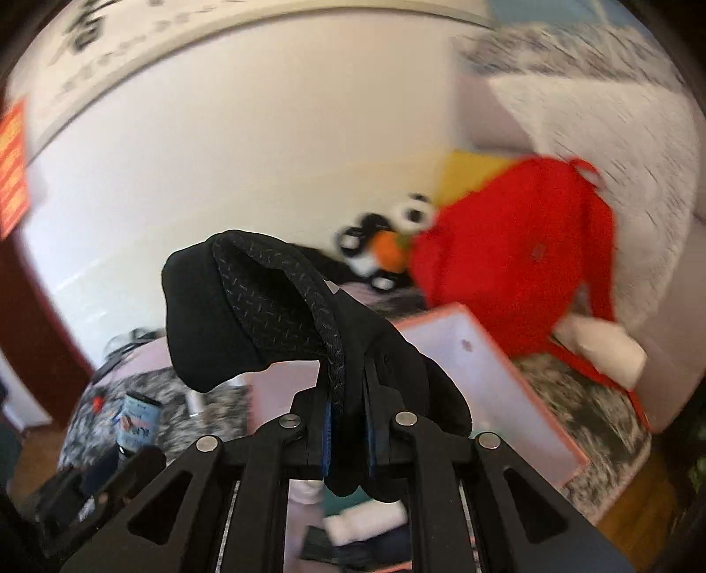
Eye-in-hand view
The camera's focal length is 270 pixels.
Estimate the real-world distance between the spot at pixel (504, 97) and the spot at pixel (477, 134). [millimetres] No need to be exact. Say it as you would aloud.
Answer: one hundred ninety-four millimetres
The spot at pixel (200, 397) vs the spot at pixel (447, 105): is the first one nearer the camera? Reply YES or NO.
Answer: YES
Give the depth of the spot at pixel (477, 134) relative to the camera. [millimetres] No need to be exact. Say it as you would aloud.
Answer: six hundred forty-three millimetres
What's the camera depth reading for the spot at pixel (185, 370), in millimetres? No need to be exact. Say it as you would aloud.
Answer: one hundred twenty-eight millimetres
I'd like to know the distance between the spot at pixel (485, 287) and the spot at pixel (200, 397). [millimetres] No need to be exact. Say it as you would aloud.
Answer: six hundred twenty-two millimetres
